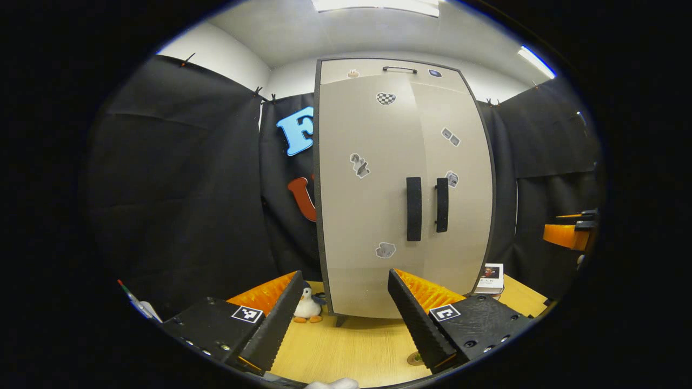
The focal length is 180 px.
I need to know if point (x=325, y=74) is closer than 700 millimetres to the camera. Yes.
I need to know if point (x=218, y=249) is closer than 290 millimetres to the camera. No.
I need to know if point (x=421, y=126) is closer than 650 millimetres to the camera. Yes.
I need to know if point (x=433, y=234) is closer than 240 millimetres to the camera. No.
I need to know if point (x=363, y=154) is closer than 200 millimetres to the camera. No.
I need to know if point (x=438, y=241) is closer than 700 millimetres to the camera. Yes.
